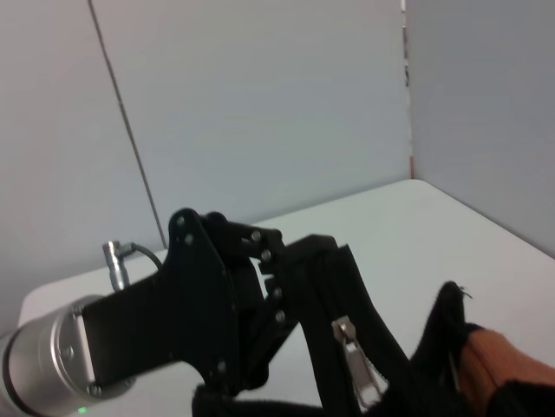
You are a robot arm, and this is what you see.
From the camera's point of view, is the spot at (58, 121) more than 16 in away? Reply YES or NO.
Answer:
YES
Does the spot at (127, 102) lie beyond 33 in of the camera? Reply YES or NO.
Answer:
NO
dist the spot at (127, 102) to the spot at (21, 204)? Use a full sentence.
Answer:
The 3D distance between the spot at (127, 102) and the spot at (21, 204) comes to 7.2 in.
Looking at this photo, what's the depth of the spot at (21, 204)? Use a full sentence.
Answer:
Looking through the camera, the spot at (21, 204) is about 25.9 in away.
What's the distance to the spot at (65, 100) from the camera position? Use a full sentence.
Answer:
The scene depth at the spot at (65, 100) is 24.7 in.
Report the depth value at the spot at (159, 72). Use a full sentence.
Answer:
The spot at (159, 72) has a depth from the camera of 25.4 in.
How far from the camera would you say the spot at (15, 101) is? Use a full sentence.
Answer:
The camera is separated from the spot at (15, 101) by 24.2 in.
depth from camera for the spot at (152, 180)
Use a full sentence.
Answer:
The estimated depth of the spot at (152, 180) from the camera is 27.2 in.
